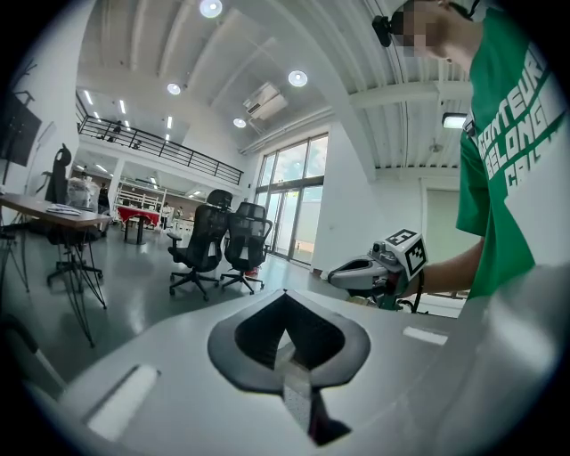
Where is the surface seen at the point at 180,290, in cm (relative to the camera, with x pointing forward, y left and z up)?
(124.5, 120.9, -78.5)

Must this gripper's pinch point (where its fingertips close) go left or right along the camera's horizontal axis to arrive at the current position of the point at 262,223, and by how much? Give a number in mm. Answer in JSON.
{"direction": "left", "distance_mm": 258}

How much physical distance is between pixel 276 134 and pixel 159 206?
5760 mm

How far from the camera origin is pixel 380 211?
8.380 feet

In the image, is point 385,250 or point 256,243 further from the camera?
point 256,243

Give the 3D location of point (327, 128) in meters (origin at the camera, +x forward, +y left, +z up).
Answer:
(3.885, -1.484, 3.250)

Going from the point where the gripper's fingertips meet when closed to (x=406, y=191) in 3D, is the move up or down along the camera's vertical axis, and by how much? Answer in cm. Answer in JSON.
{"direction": "up", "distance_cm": 73.4}

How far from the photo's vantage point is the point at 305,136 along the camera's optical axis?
14.904ft

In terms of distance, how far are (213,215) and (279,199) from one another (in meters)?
3.983

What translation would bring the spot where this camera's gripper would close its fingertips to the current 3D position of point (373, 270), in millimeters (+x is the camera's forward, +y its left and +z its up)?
(95, -152, -29)

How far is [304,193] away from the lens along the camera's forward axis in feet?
14.803

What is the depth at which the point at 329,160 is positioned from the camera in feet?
11.793

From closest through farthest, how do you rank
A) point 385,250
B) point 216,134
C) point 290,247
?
1. point 385,250
2. point 290,247
3. point 216,134

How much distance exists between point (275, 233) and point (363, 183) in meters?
3.370

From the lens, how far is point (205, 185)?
17.760ft

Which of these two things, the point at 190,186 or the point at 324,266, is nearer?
the point at 324,266

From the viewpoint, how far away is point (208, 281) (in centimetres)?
171.2

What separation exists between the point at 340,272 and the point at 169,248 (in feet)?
6.026

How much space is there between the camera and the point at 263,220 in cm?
152.8

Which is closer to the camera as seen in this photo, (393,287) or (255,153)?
(393,287)

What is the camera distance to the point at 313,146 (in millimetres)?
4479

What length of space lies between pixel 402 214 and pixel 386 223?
391mm

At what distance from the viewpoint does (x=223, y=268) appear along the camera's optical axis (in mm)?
2176

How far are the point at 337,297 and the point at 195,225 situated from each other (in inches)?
89.53

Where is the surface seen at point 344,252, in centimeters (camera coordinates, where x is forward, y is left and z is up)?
(297.1, -142.9, -67.5)

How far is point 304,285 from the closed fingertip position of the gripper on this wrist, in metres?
2.569

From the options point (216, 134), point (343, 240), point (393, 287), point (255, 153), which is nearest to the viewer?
point (393, 287)
